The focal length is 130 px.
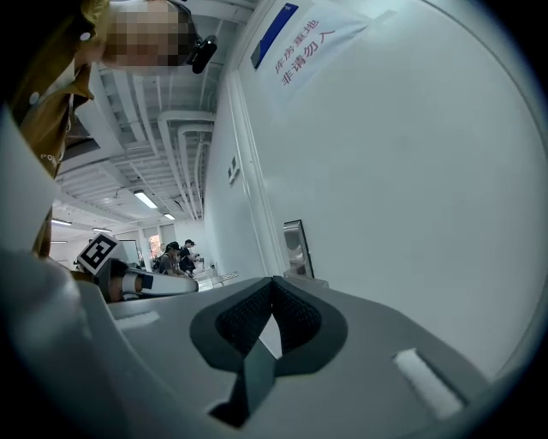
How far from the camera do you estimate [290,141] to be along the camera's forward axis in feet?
0.855

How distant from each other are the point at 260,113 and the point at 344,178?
34.4 cm

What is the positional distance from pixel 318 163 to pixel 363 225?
0.130 meters

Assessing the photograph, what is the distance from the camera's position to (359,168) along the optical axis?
15.6 cm

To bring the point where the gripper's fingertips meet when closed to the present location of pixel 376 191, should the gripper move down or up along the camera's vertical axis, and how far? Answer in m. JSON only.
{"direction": "up", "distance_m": 0.086}

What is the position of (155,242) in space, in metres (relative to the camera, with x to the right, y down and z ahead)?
(-4.233, 0.890, 3.603)

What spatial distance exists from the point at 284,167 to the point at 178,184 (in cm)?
244.4

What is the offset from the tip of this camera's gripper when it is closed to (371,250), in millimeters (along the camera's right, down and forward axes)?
(146, -5, 52)

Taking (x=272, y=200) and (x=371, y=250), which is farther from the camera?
(x=272, y=200)

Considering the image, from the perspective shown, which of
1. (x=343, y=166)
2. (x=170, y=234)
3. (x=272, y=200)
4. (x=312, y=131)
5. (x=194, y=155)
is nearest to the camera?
(x=343, y=166)

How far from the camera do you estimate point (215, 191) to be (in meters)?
1.233

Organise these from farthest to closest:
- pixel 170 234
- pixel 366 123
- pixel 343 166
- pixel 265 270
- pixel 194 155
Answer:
1. pixel 170 234
2. pixel 194 155
3. pixel 265 270
4. pixel 343 166
5. pixel 366 123

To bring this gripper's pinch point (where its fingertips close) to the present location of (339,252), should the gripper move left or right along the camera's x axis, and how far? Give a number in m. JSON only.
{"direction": "right", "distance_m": 0.120}

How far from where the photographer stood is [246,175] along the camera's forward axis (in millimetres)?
453

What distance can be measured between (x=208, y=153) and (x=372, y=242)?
70.34 inches

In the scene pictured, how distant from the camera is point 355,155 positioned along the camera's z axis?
0.155m

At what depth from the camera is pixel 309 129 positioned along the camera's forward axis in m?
0.212

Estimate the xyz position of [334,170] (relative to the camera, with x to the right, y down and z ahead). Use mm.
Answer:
(96, -75, 190)

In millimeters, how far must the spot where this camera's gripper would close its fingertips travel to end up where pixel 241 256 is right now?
721

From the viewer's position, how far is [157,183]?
2.077 meters

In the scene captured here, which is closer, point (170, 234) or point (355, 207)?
point (355, 207)

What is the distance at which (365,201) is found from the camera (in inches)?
6.21

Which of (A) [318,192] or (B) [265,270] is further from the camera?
(B) [265,270]

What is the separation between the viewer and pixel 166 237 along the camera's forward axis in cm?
382.5

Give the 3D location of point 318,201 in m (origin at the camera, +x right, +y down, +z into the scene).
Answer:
(0.081, -0.030, 0.231)

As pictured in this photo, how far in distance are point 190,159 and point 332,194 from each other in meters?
1.981

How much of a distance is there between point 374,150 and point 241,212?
559mm
